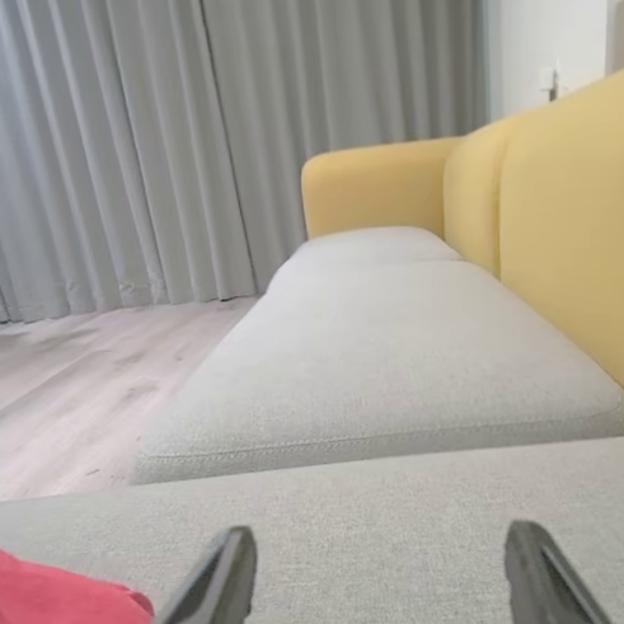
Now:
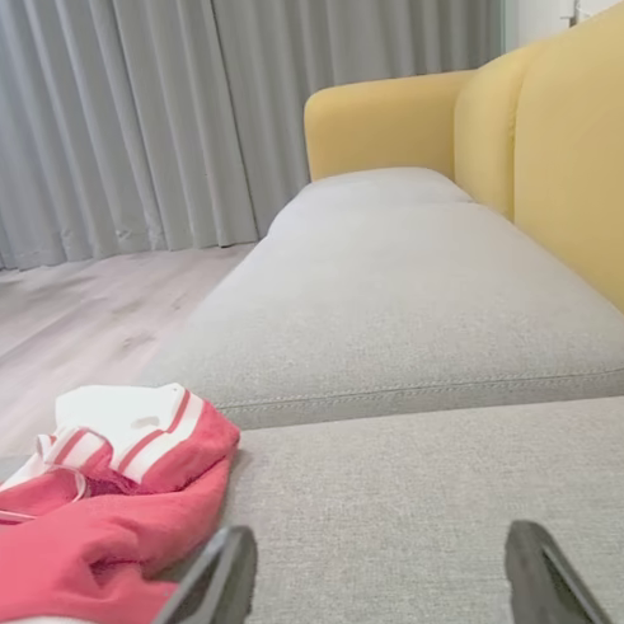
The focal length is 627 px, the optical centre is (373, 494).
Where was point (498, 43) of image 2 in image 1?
[484, 108]
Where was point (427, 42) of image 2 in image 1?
[417, 107]
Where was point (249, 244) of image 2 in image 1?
[249, 299]
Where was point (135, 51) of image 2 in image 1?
[141, 118]
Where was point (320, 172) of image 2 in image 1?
[317, 230]
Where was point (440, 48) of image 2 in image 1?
[429, 112]
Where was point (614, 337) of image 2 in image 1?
[589, 386]
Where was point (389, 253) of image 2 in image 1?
[383, 309]
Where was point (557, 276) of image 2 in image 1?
[538, 330]
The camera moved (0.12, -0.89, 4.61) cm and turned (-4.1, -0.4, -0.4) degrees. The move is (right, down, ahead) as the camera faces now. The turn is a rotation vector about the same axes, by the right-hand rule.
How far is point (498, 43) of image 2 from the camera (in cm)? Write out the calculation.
Match in image 1: (484, 108)
Lens distortion: too large to triangulate
Depth ≈ 292.7 cm
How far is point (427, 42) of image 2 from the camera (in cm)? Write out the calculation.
Match in image 1: (417, 107)
Lens distortion: too large to triangulate
Depth ≈ 304.7 cm
